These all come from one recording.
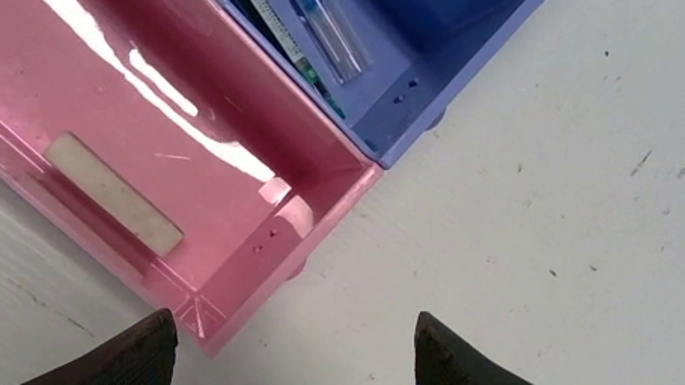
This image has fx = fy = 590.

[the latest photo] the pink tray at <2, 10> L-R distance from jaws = left 10.7 cm
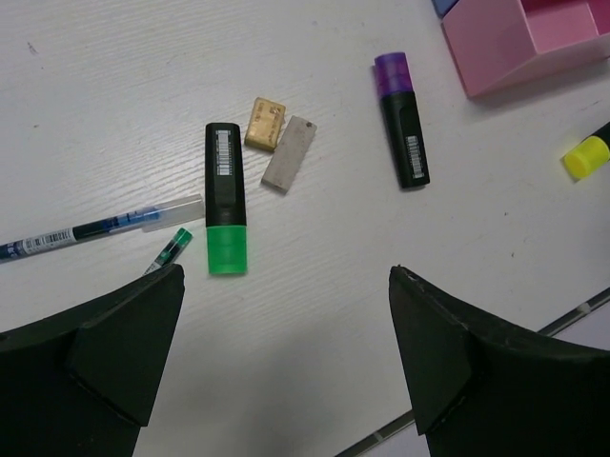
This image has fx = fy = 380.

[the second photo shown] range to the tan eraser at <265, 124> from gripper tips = 14.8 cm
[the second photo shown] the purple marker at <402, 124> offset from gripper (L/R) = right 8.4 cm
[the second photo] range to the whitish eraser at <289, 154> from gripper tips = 13.8 cm
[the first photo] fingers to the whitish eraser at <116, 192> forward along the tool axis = 6.6 cm
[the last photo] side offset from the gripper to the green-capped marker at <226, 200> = left 4.3 cm
